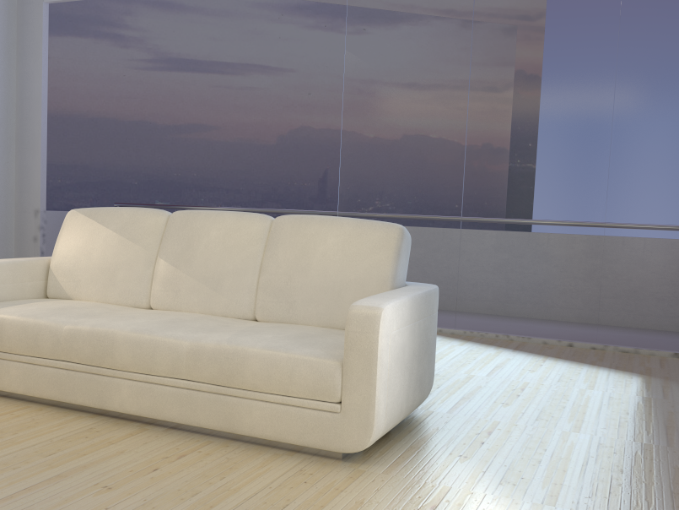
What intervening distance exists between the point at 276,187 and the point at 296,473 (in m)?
9.01

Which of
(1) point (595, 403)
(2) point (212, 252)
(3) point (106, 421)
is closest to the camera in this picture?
(3) point (106, 421)

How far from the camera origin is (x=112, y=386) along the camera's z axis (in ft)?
9.76

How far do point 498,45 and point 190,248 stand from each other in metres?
3.08

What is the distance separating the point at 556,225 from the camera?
538 cm

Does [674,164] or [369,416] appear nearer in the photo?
[369,416]

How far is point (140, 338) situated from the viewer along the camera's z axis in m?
2.92

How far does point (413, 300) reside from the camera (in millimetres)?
2903

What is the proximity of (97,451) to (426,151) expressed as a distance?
12.4 feet

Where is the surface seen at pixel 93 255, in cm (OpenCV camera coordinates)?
(-124, 0, 371)

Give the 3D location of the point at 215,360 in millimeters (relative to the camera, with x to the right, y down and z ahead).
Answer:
(-465, 394, 2778)

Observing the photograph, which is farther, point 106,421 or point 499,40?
point 499,40

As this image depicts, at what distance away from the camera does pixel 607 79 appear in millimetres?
5227

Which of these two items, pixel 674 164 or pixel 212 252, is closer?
pixel 212 252

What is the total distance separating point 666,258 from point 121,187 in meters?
7.67

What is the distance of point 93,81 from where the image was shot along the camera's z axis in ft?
34.0

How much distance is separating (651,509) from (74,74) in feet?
32.1

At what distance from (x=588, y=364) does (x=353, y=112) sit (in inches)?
102

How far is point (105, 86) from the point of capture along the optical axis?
10429mm

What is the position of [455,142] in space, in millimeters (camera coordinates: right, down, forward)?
(862, -836, 5627)

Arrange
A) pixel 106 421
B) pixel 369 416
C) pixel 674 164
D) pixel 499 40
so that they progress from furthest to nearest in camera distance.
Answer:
pixel 499 40
pixel 674 164
pixel 106 421
pixel 369 416

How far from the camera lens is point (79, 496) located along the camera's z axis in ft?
7.14

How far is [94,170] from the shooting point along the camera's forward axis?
1046cm
